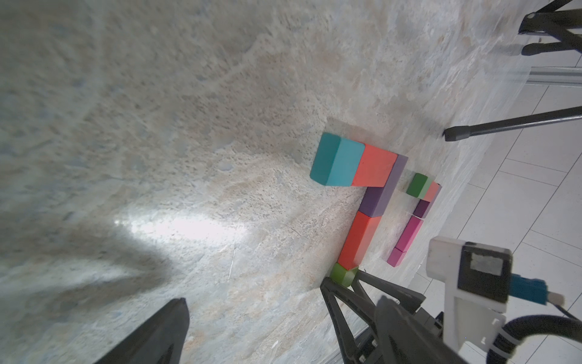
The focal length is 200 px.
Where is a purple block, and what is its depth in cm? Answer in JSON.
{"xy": [376, 196], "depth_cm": 19.0}
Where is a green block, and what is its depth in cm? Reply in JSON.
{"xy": [342, 276], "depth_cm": 21.5}
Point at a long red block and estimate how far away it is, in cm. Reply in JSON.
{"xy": [364, 225], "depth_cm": 19.9}
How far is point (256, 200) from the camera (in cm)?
11.5
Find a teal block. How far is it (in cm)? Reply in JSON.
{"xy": [338, 156], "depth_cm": 12.4}
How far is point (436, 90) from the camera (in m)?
0.209
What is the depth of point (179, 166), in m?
0.083
